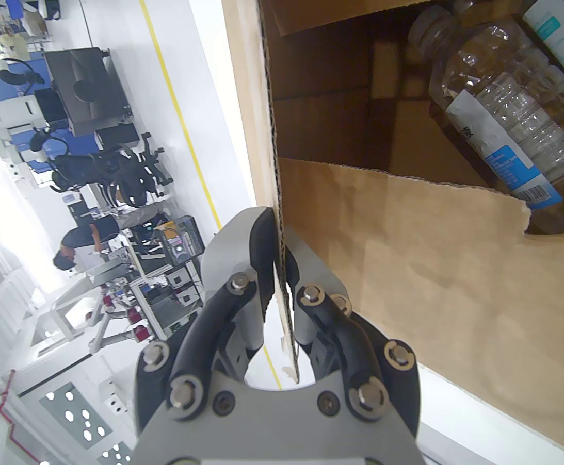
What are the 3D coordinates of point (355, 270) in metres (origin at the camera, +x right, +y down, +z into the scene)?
(0.046, 0.024, 0.155)

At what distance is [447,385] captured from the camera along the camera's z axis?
0.313 metres

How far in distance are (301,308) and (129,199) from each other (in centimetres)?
336.0

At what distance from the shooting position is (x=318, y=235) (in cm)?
16.3

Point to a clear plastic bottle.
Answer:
[500,125]

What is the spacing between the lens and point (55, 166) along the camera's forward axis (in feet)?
6.855

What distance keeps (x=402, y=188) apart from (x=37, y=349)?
5.981 m

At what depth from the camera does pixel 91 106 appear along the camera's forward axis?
2.614 meters

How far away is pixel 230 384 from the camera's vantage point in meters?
0.063

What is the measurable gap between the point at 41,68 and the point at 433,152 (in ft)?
14.114

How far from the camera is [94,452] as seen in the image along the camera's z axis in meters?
4.432

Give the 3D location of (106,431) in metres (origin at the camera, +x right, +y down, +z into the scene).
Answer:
(-3.426, 3.888, 4.469)

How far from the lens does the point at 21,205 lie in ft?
10.999

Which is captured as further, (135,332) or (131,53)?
(135,332)

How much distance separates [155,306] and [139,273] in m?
0.680

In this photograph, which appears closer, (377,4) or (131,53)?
(377,4)

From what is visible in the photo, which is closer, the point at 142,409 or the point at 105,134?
the point at 142,409

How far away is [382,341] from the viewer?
0.261 feet
